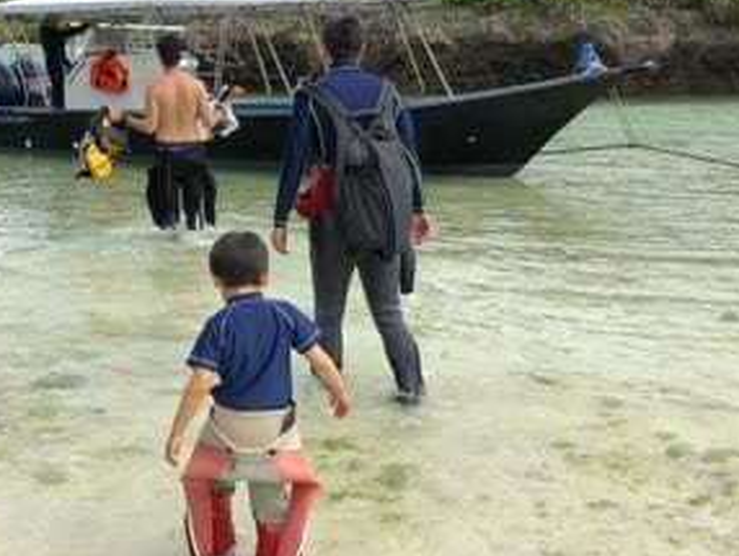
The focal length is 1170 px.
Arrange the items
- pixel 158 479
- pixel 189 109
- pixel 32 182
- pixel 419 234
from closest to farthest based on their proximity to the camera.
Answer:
pixel 158 479, pixel 419 234, pixel 189 109, pixel 32 182

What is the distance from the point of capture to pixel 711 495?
4629mm

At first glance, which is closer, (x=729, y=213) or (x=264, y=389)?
(x=264, y=389)

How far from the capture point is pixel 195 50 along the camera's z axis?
59.8ft

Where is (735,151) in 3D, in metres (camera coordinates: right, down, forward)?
(6.18, -2.18, 20.57)

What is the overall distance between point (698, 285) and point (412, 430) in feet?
13.6

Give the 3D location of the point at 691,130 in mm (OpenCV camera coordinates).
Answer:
(6616, -3076, 24928)

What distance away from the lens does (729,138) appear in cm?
2312

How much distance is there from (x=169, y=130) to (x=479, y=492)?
21.1 feet

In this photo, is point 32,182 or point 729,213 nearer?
point 729,213

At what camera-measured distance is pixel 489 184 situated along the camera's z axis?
15505 mm

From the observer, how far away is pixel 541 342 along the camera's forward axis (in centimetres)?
700

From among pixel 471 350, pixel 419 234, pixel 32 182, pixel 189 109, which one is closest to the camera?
pixel 419 234

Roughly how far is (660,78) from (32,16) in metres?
23.2

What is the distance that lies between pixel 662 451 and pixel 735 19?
3330cm

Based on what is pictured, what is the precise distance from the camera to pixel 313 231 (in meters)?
5.45

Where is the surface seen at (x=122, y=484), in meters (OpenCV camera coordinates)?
(-0.97, 0.81, 4.58)

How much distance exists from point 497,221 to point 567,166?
597 centimetres

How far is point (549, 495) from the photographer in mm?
4600

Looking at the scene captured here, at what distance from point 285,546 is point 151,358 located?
297 centimetres

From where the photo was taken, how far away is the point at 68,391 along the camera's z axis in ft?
18.9

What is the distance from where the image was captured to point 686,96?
120ft

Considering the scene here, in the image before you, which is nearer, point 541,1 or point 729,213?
point 729,213
